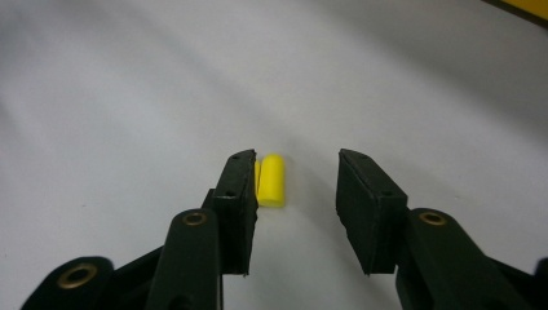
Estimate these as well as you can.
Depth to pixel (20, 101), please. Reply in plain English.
In camera coordinates, pixel (20, 101) has a depth of 186 millimeters.
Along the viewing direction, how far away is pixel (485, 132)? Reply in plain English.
Pixel (485, 132) sits 130 millimeters from the camera.
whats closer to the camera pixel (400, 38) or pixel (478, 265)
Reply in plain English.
Looking at pixel (400, 38) and pixel (478, 265), what sits nearer the lens is pixel (478, 265).
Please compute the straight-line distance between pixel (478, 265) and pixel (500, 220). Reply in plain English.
The actual distance between pixel (478, 265) and pixel (500, 220) is close to 82 millimeters.
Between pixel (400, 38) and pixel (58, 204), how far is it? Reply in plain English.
Measured point to point, pixel (58, 204) and pixel (400, 38) are 210 millimeters apart.
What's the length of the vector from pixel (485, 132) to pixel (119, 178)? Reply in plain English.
As the crow flies, pixel (485, 132) to pixel (119, 178) is 185 millimeters.
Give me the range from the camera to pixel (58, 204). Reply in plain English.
Looking through the camera, pixel (58, 204) is about 151 millimeters away.
